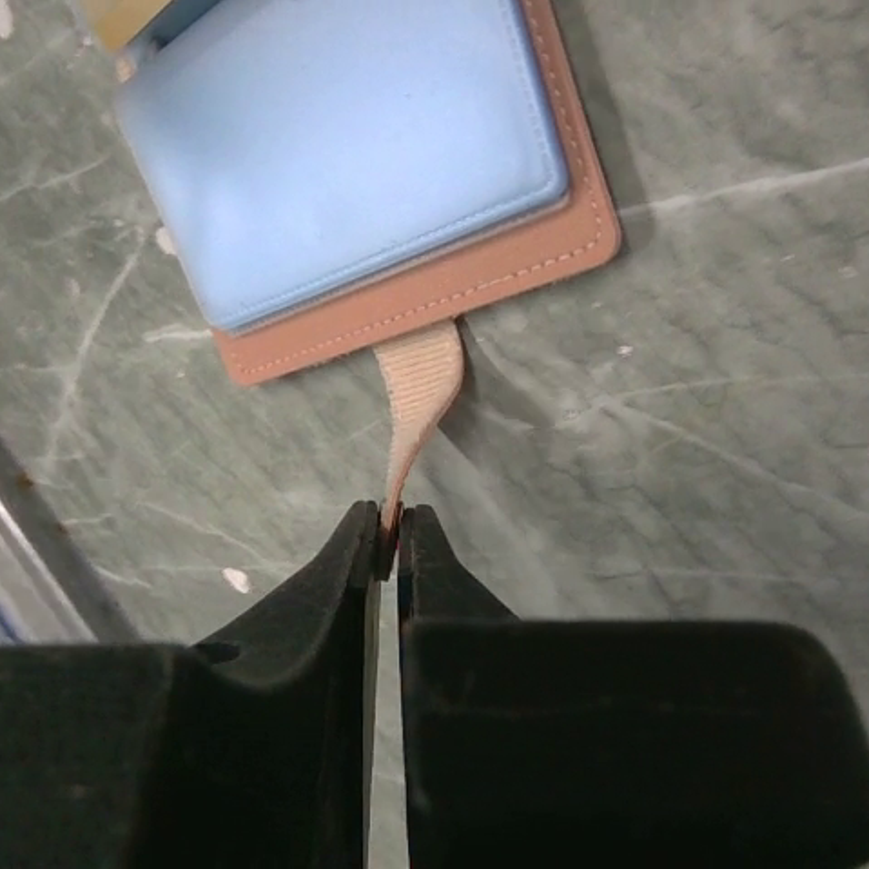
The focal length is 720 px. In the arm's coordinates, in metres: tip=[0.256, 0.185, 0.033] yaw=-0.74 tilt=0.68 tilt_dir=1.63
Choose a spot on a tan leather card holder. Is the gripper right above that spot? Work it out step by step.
Tan leather card holder: pixel (574, 238)
Going straight down, the gripper lands at: (462, 463)
Error right in the picture ≈ 0.025 m
Error up in the picture ≈ 0.055 m
Picture right, in the arm's axes = (cos(yaw), sin(yaw)) = (cos(-0.74), sin(-0.74)) = (0.738, -0.674)
Picture up, in the arm's axes = (-sin(yaw), cos(yaw)) = (0.674, 0.738)
Move = error right * picture right + error up * picture up = 0.025 * (0.738, -0.674) + 0.055 * (0.674, 0.738) = (0.056, 0.024) m
New position = tip + move = (0.256, 0.185) + (0.056, 0.024) = (0.312, 0.209) m
Length of the move = sqrt(0.056^2 + 0.024^2) = 0.061 m
Lined up (within 0.02 m)? 0.061 >= 0.02, so no
